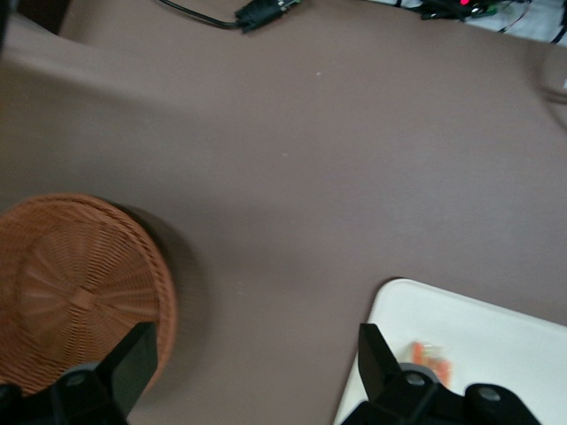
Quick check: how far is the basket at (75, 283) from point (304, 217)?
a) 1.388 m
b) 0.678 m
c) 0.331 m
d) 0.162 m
c)
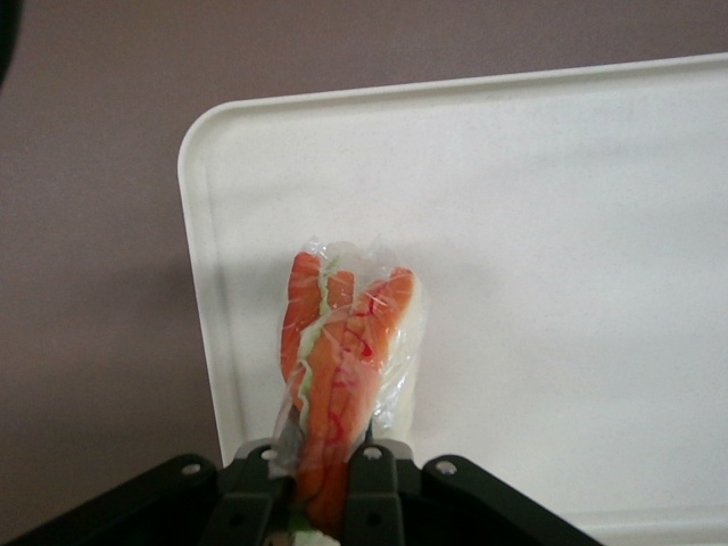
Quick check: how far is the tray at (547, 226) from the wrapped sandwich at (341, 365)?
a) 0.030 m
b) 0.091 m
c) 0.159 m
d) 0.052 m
c)
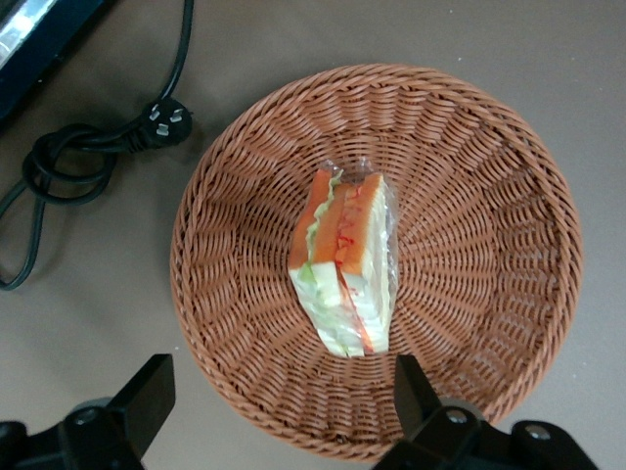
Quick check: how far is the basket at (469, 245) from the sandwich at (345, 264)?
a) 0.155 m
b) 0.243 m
a)
